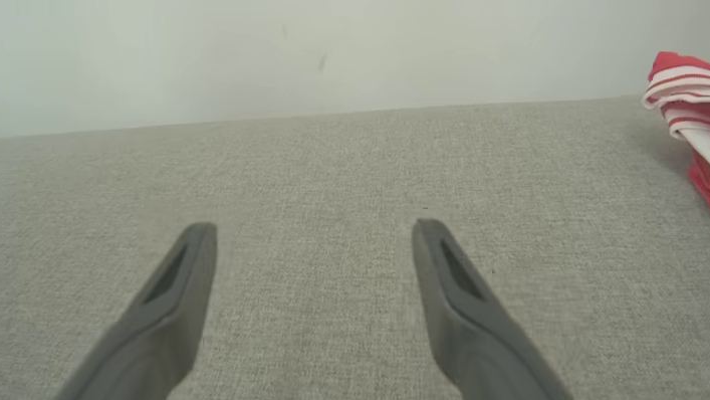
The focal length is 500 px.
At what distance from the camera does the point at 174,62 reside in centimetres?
51.7

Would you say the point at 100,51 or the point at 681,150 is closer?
the point at 681,150

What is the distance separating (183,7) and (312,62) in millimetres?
139

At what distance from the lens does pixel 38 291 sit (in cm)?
20.7

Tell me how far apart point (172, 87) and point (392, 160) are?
13.73 inches

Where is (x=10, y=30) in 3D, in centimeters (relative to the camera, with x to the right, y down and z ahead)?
(-37.5, -18.5, 51.5)

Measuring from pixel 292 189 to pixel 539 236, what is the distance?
0.409 feet

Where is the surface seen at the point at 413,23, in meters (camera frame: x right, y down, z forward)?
(0.055, -0.168, 0.474)

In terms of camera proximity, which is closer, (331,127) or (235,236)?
(235,236)

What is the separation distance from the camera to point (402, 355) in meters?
0.164

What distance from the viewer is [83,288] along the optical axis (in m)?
0.205

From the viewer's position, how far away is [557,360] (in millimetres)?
158

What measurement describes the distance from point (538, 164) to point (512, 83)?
256mm

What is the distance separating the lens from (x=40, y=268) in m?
0.220

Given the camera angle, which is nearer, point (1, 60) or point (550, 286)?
point (550, 286)

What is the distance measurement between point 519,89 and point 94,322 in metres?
0.435

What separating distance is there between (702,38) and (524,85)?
0.511 ft

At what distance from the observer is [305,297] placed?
0.621ft

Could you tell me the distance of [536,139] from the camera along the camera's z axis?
11.46 inches

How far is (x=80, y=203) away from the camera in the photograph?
270 mm

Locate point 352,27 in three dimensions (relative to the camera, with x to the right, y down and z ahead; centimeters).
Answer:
(-0.2, -16.8, 48.2)

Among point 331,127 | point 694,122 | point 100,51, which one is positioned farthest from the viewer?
point 100,51

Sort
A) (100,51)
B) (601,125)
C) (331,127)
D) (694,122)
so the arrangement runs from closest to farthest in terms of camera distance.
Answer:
(694,122)
(601,125)
(331,127)
(100,51)
